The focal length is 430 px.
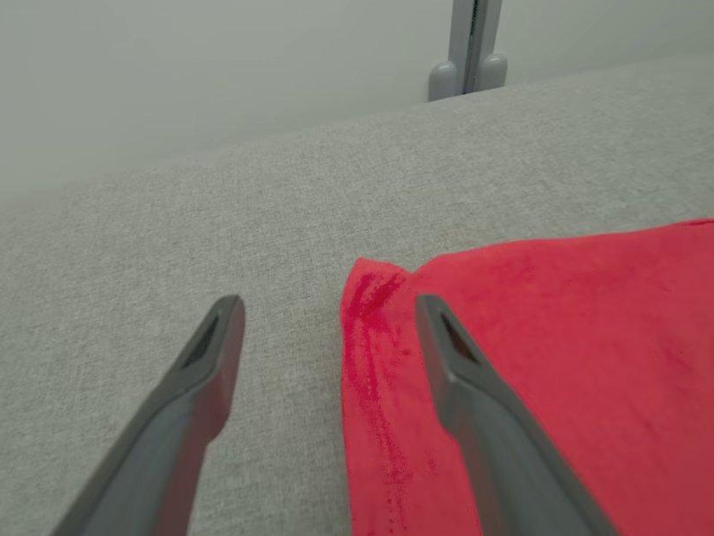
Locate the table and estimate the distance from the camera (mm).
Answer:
(129,233), 236 mm

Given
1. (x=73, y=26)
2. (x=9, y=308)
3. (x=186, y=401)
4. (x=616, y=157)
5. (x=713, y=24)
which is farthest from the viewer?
(x=713, y=24)

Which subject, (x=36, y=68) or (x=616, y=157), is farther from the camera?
(x=36, y=68)

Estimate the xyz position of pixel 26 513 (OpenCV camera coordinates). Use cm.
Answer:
(-11.5, 8.5, 13.8)

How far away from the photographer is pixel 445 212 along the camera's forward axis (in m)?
0.216

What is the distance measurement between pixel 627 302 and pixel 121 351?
0.205 metres

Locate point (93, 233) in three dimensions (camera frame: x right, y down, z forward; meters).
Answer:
(-0.152, -0.020, 0.241)

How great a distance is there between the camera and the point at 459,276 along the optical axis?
0.170 m

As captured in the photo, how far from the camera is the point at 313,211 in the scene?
22.9cm

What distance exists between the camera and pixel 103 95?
0.529 m

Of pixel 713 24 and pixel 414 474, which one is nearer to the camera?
pixel 414 474

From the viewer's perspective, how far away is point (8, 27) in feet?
1.475

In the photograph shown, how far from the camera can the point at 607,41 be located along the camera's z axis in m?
0.625

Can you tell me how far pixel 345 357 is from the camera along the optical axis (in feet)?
0.512

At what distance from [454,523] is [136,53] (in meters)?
0.585

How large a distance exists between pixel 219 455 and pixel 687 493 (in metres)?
0.145

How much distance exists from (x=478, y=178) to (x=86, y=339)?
0.683 ft

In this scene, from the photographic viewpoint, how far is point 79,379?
0.561ft
